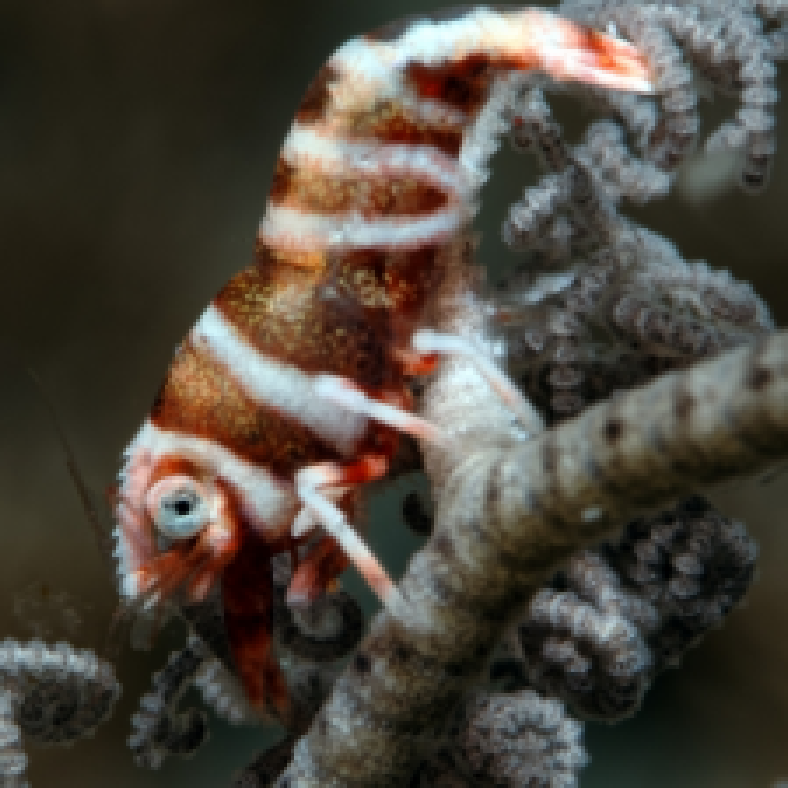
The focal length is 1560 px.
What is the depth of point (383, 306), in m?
0.032
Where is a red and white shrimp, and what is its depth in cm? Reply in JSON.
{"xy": [334, 323], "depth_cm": 3.1}
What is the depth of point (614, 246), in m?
0.032
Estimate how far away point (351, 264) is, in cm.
3.1
